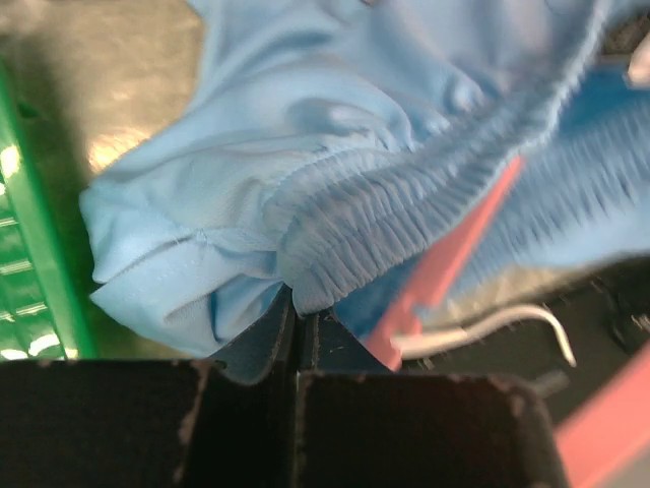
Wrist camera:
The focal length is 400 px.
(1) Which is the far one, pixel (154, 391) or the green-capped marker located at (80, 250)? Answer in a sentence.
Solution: This photo doesn't show any green-capped marker.
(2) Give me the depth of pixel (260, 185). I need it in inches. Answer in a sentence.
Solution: That's 7 inches.
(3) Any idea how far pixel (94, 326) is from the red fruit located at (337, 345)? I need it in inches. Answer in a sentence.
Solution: This image doesn't seem to have a red fruit in it.
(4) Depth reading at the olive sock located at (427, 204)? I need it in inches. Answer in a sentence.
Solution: I'd need a view that shows the olive sock, and this one doesn't.
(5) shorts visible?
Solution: Yes
